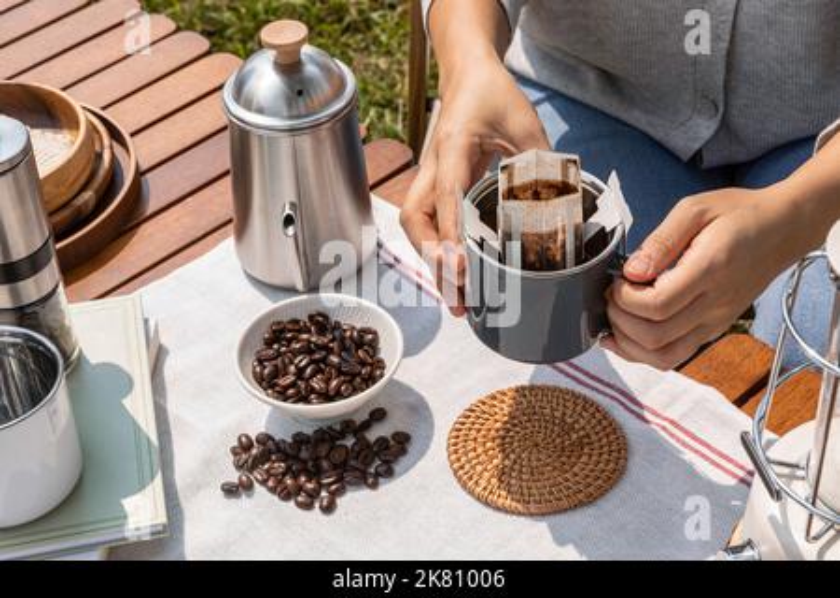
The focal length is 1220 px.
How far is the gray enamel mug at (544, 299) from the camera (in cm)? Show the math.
Endpoints: (581, 172), (580, 355)
Actual size ≈ 14.3 cm
Size in the image = √((581 - 580)² + (355 - 172)²) = 183 px
Depth = focal length · actual size / size in the image = 1220 · 14.3 / 183 = 95.3 cm
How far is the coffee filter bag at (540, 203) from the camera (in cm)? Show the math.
Endpoints: (540, 150), (540, 271)
Actual size ≈ 9.2 cm
Size in the image = 271 - 150 = 121 px
Depth = focal length · actual size / size in the image = 1220 · 9.2 / 121 = 92.8 cm
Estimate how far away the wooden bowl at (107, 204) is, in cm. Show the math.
Endpoints: (100, 110), (67, 273)
Actual size ≈ 18.2 cm
Size in the image = √((100 - 67)² + (273 - 110)²) = 166 px
Depth = focal length · actual size / size in the image = 1220 · 18.2 / 166 = 133.8 cm
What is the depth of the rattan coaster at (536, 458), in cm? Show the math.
Endpoints: (446, 449), (628, 449)
Actual size ≈ 16.3 cm
Size in the image = 628 - 446 = 182 px
Depth = focal length · actual size / size in the image = 1220 · 16.3 / 182 = 109.3 cm
